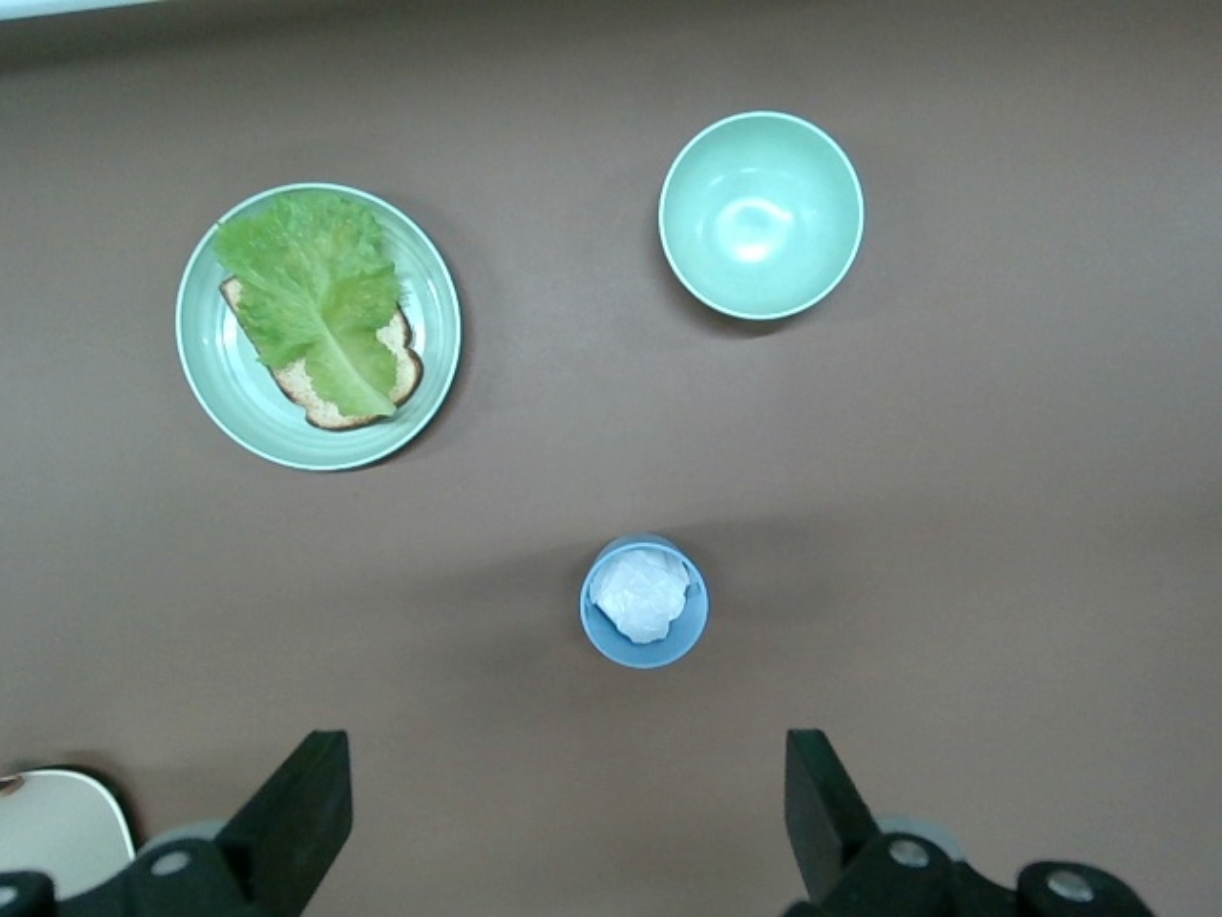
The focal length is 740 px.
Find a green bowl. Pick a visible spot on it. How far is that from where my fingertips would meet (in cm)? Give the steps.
Where the fingertips would meet: pixel (570, 746), depth ≈ 16.4 cm
Green bowl: pixel (760, 211), depth ≈ 52.5 cm
Forward = object depth − fingertip depth = 52.5 − 16.4 = 36.1 cm
Right of the fingertips ≈ 11.3 cm
Down from the fingertips ≈ -24.4 cm
Distance = √(forward² + right² + down²) = √(36.1² + 11.3² + (-24.4)²) = 45.0 cm
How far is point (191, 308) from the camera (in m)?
0.52
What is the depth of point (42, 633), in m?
0.56
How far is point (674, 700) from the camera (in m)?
0.57
